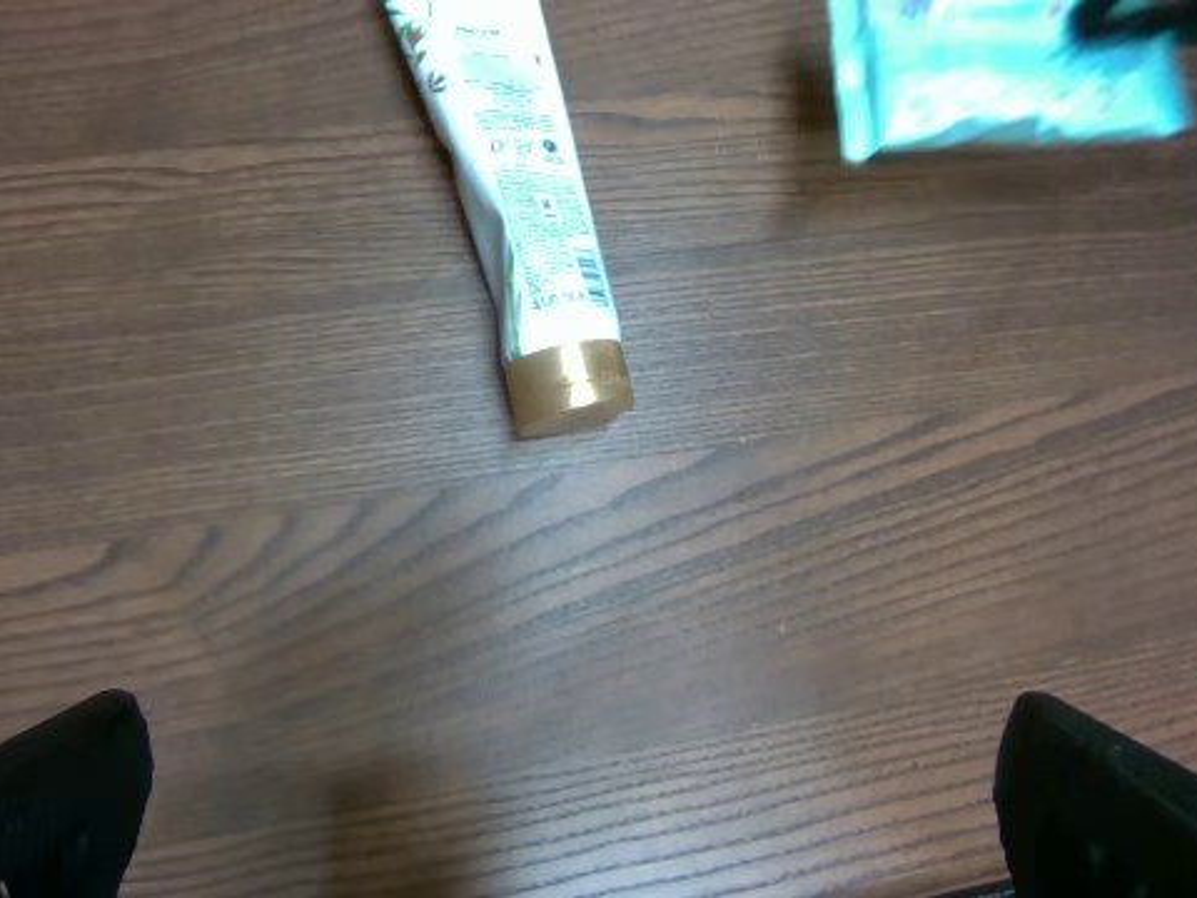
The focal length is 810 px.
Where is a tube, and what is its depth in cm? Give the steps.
Location: (519, 213)
Edge pixels: (468, 221), (585, 185)
Apparent span = √((585 - 468)² + (221 - 185)²) = 122 px
Physical span ≈ 5.0 cm
Distance = focal length × physical span / apparent span = 810 × 5.0 / 122 = 33.2 cm
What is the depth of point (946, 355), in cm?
37.2
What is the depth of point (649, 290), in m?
0.36
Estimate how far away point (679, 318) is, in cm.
36.1
